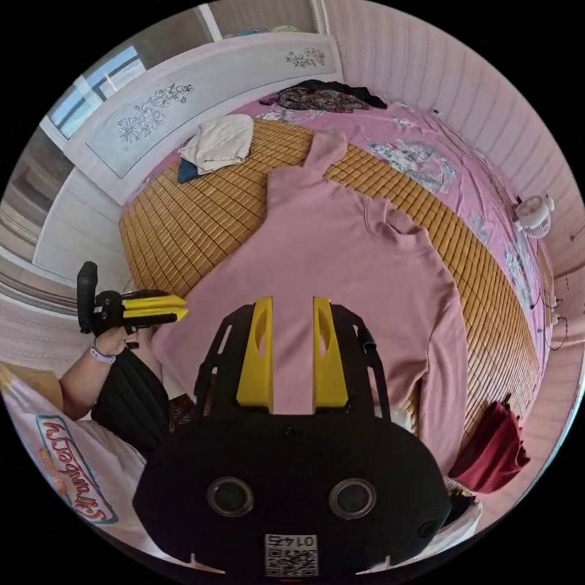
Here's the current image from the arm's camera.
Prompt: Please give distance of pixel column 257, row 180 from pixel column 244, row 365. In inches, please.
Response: About 19.9 in

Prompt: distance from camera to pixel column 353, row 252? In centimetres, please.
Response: About 33.1 cm

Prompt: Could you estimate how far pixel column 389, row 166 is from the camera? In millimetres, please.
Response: About 392 mm

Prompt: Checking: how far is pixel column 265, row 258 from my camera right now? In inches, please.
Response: About 13.4 in

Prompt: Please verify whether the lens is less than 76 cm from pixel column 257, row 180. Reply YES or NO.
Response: YES

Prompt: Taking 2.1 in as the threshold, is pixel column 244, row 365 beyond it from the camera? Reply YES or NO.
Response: YES

